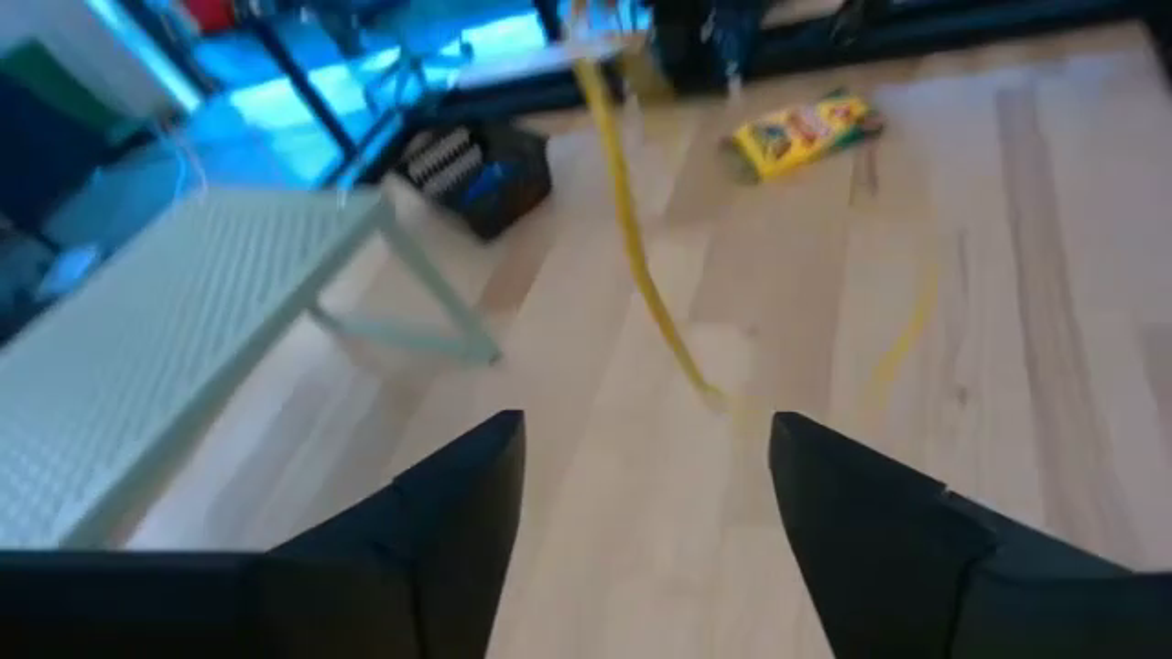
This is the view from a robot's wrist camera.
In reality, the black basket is 0.106 m wide.
